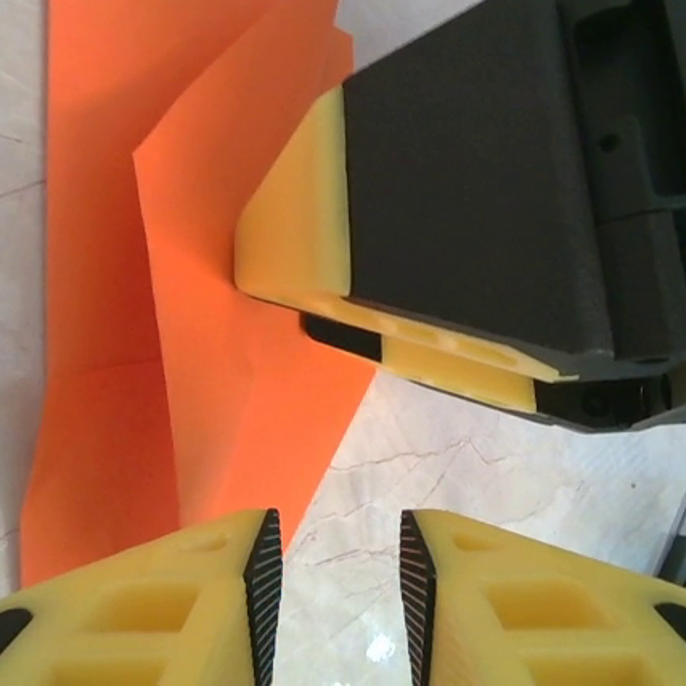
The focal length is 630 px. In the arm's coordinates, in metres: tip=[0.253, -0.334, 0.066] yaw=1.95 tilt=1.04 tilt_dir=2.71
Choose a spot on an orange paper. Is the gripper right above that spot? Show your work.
Orange paper: at (102, 317)
Going straight down, the gripper lands at: (144, 511)
Offset right in the image ≈ -0.012 m
Offset up in the image ≈ 0.037 m
Image right, in the arm's axes = (cos(yaw), sin(yaw)) = (cos(1.95), sin(1.95)) = (-0.370, 0.929)
Image up, in the arm's axes = (-sin(yaw), cos(yaw)) = (-0.929, -0.370)
Move = offset right × image right + offset up × image up = -0.012 × (-0.370, 0.929) + 0.037 × (-0.929, -0.370) = (-0.030, -0.025) m
Goal = tip + move = (0.253, -0.334) + (-0.030, -0.025) = (0.223, -0.359) m
Length of the move = √((-0.030)² + (-0.025)²) = 0.039 m
Lined up (within 0.02 m)? 0.039 ≥ 0.02, so no
